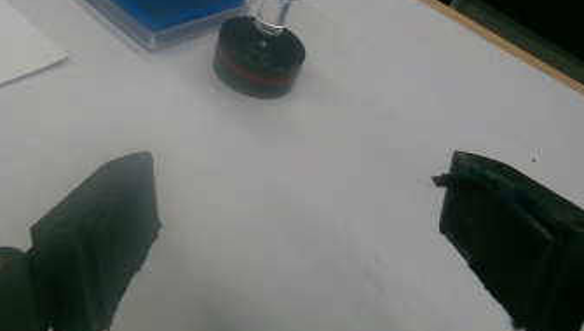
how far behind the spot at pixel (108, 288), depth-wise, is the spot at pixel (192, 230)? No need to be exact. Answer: 8 cm
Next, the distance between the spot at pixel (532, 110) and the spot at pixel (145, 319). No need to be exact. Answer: 33 cm
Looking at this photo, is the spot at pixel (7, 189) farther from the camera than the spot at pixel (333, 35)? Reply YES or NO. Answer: NO
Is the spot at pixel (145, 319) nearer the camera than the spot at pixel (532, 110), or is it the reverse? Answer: The spot at pixel (145, 319)
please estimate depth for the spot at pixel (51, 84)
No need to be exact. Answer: 18 cm
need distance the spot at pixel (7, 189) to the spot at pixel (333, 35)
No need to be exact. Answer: 24 cm
